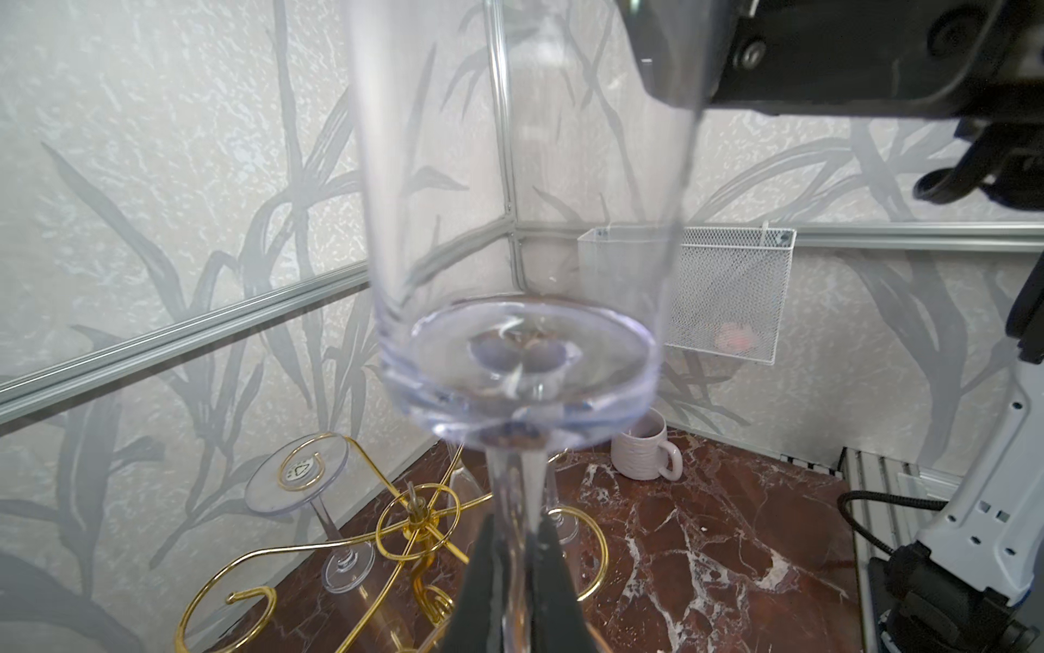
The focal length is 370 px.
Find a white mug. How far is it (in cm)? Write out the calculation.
Location: (639, 452)
Endpoints: (615, 468), (669, 441)
Size in pixels = sqrt((669 - 615)**2 + (468 - 441)**2) = 60 px
Physical size ~ 10.7 cm
Depth = focal length * physical size / size in pixels = 370 * 10.7 / 60 = 66.0 cm
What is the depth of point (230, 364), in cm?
52.0
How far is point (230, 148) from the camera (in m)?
0.485
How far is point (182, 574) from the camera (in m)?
0.505
